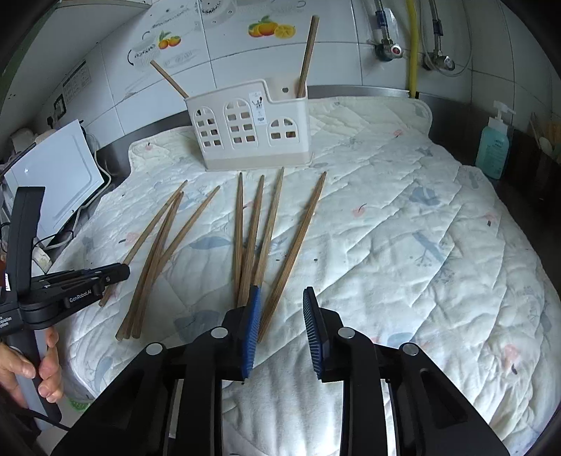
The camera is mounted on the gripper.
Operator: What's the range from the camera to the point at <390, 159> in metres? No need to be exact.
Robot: About 0.31 m.
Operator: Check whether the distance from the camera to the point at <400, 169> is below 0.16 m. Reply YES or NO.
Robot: NO.
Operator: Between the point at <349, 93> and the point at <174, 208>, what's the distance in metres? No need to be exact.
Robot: About 0.41 m.
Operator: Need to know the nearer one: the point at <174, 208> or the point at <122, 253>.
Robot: The point at <122, 253>.
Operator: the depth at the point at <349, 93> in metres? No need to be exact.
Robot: About 0.37 m.
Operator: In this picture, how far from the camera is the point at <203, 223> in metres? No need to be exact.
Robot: About 0.24 m.
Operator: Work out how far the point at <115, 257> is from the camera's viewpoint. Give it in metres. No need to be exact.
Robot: About 0.23 m.
